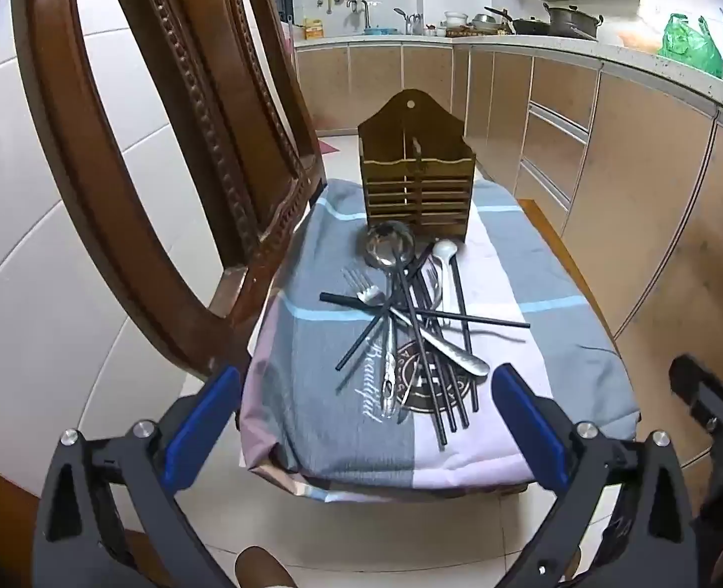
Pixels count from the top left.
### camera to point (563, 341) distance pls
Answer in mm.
267 mm

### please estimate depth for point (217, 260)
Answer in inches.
37.7 in

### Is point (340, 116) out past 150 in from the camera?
No

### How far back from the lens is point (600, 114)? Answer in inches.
20.4 in

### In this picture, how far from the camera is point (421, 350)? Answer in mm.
290 mm

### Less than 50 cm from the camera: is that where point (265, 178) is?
Yes

